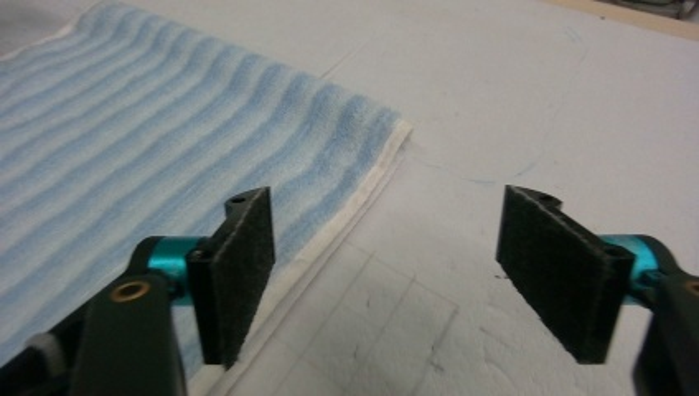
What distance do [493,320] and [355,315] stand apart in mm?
52

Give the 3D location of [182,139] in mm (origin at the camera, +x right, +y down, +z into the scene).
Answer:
(-91, -32, 195)

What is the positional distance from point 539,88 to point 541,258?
17.4cm

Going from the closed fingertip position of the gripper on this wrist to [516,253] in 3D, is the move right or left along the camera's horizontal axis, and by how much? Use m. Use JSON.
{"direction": "right", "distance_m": 0.033}

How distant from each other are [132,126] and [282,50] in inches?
4.21

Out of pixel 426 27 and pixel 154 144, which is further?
pixel 426 27

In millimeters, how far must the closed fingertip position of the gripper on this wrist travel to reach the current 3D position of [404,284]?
45

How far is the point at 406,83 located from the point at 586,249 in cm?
17.3

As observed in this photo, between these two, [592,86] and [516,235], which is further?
[592,86]

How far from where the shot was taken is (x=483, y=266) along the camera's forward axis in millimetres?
148

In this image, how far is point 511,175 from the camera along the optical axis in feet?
0.58

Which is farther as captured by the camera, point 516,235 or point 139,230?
point 139,230

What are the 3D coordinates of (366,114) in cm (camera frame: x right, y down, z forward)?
(0.9, -4.3, 18.6)

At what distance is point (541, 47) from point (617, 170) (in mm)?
111

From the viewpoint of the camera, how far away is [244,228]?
3.38 inches

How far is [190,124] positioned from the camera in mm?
202

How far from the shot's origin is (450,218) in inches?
6.40

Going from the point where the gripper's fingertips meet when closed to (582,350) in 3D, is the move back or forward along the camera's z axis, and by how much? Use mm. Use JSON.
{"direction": "back", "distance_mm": 43}

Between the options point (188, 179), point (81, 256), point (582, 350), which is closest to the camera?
point (582, 350)

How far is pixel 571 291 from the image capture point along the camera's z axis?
7.2 cm

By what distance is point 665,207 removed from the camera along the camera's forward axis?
164mm

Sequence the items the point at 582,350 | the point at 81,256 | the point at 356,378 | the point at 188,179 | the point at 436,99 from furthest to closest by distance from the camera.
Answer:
1. the point at 436,99
2. the point at 188,179
3. the point at 81,256
4. the point at 356,378
5. the point at 582,350

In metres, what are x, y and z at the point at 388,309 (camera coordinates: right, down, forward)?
(0.015, 0.043, 0.138)

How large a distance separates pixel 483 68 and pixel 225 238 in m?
0.21

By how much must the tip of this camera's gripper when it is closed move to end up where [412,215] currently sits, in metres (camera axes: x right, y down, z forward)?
(0.020, 0.002, 0.051)

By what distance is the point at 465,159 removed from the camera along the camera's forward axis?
0.603 ft

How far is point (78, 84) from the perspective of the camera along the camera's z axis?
0.735 feet
